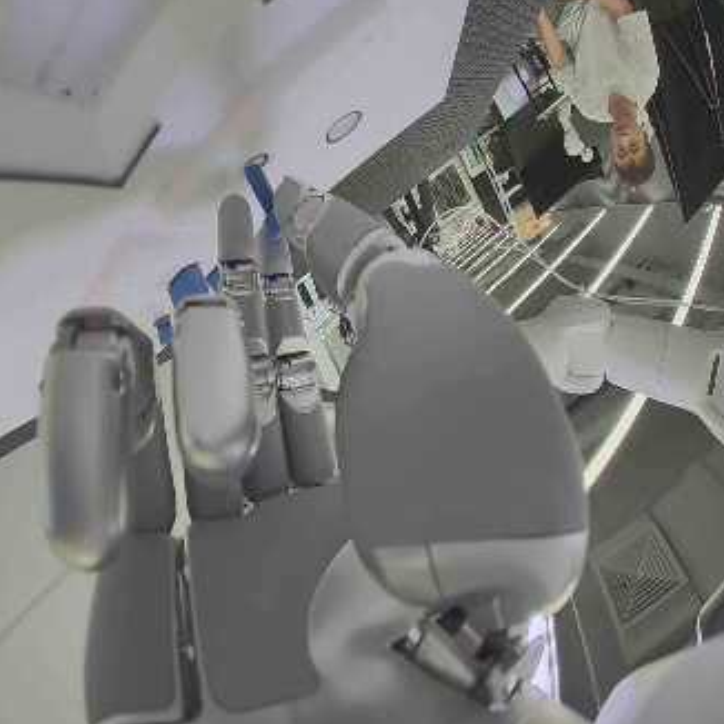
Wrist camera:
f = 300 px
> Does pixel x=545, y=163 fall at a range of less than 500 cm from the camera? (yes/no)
Yes.
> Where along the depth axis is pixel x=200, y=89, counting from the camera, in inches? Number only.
2.4
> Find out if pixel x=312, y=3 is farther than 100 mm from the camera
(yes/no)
No.
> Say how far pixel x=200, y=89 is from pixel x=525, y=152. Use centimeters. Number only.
297.1
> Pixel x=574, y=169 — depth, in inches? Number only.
92.3
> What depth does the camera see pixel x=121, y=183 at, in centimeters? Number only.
5.2
